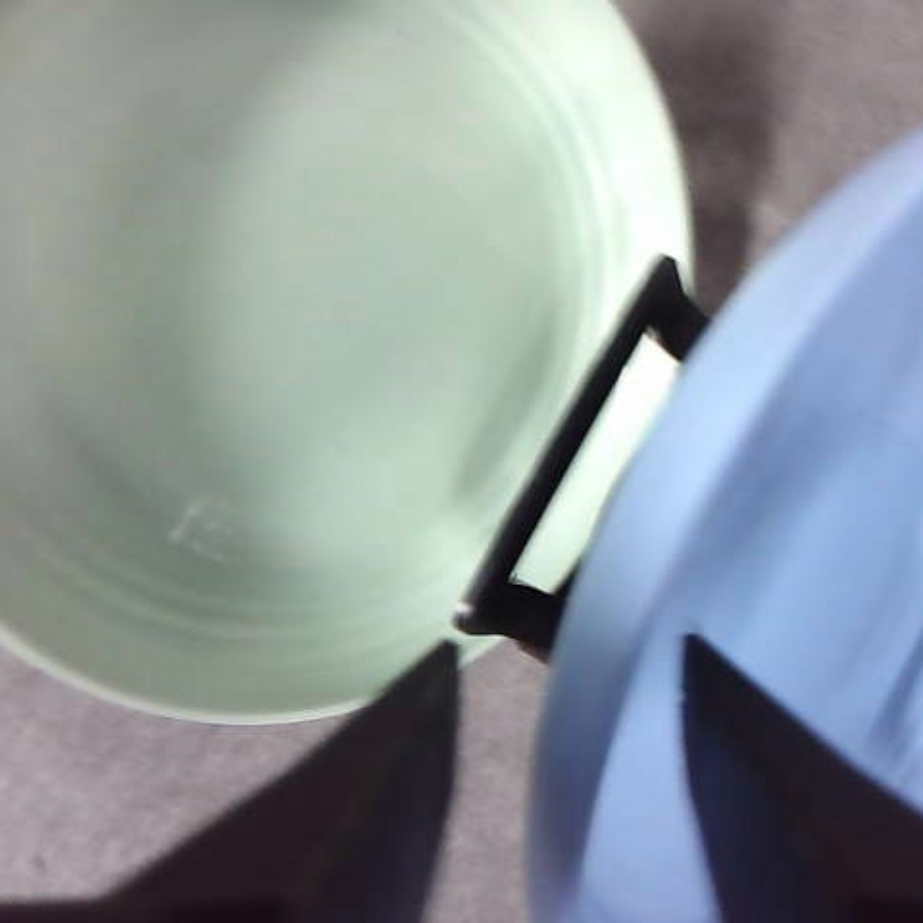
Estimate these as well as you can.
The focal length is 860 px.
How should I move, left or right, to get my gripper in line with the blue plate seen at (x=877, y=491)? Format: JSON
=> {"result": "right"}
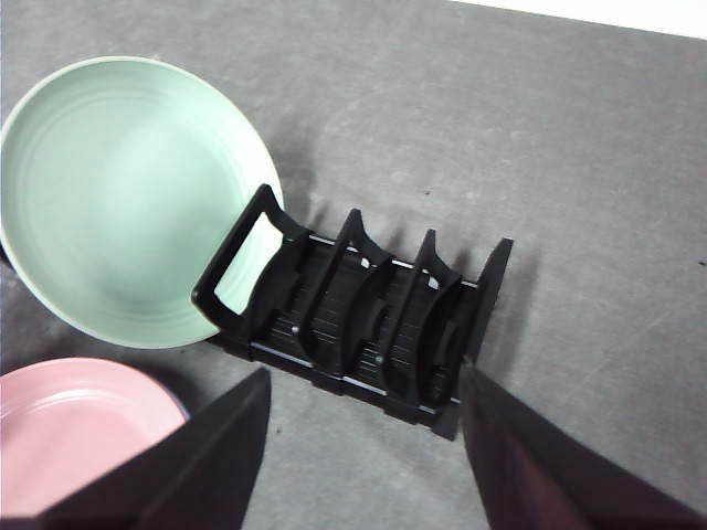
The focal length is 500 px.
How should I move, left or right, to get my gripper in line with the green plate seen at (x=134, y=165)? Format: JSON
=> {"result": "left"}
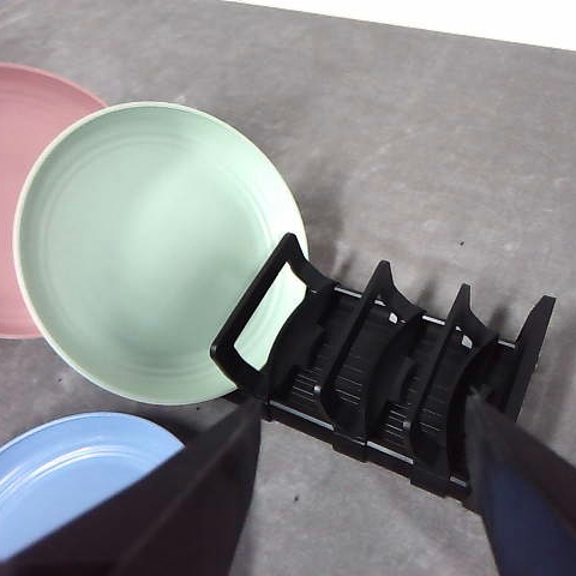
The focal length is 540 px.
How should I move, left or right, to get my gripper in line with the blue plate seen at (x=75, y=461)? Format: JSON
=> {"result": "left"}
